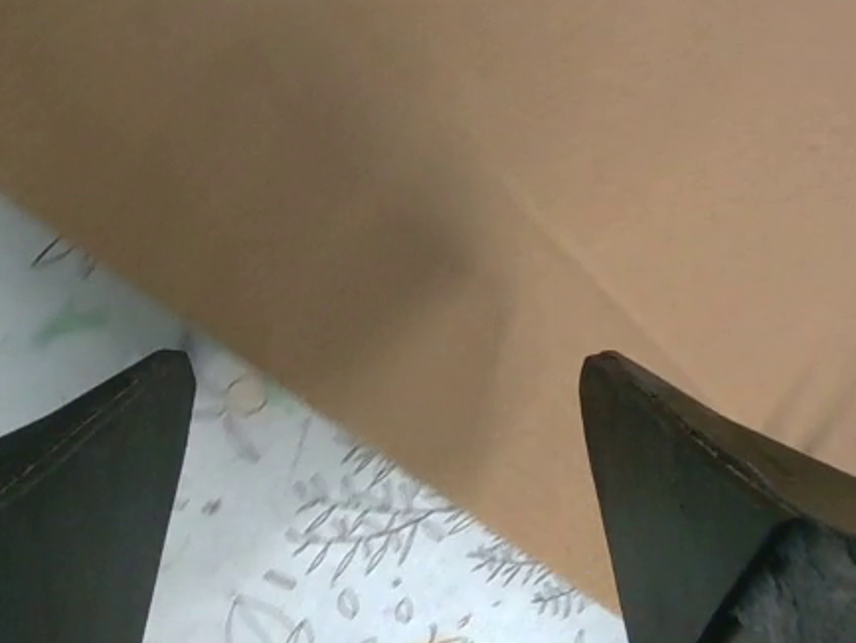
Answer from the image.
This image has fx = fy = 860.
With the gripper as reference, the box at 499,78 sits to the right.
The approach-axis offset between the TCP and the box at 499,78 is five centimetres.
